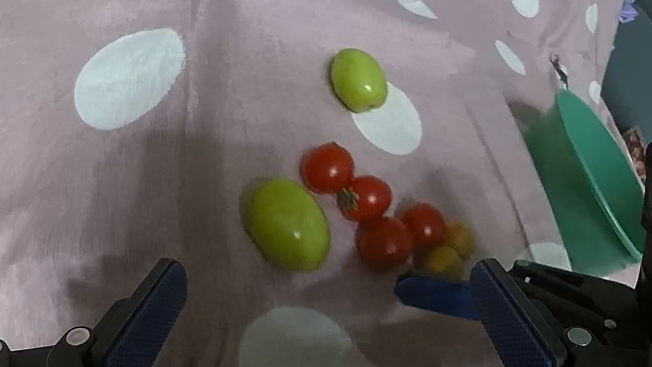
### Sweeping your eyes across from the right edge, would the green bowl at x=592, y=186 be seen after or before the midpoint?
before

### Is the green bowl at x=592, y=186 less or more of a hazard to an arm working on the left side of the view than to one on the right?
less

